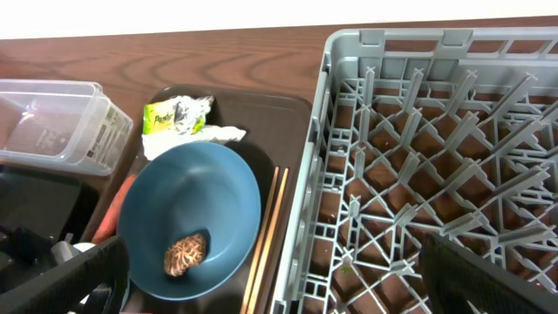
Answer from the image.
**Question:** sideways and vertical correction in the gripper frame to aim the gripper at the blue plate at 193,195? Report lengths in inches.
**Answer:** 4.9in left, then 6.2in down

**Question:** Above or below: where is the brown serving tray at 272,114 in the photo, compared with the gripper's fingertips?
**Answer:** above

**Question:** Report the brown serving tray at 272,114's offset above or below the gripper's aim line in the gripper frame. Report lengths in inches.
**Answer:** 2.2in down

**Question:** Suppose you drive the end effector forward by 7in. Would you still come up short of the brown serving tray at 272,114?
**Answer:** yes

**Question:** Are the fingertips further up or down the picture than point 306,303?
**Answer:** up

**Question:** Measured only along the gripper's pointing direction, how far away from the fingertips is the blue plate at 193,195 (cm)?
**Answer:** 28.5cm

